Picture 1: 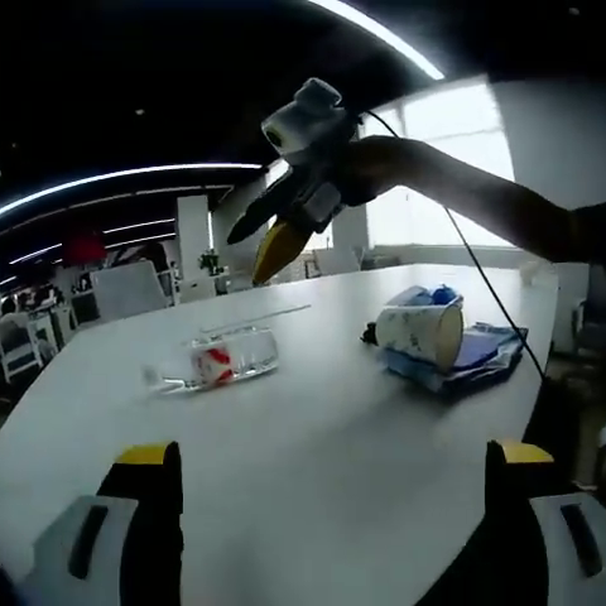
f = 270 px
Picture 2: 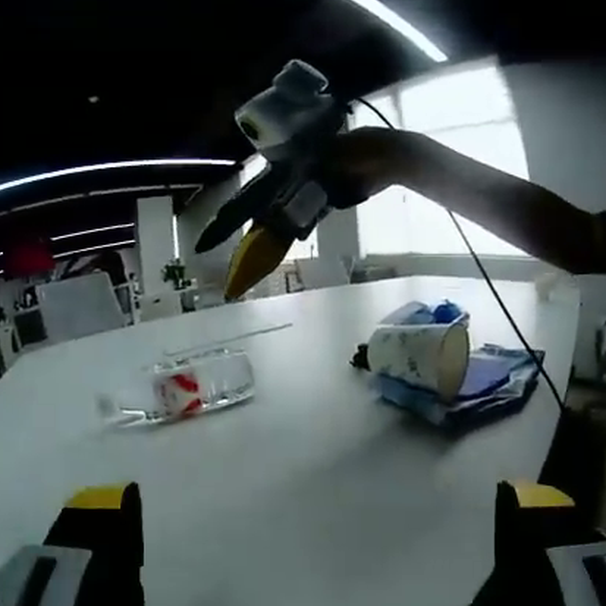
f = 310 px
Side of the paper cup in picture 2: right.
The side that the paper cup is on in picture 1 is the right.
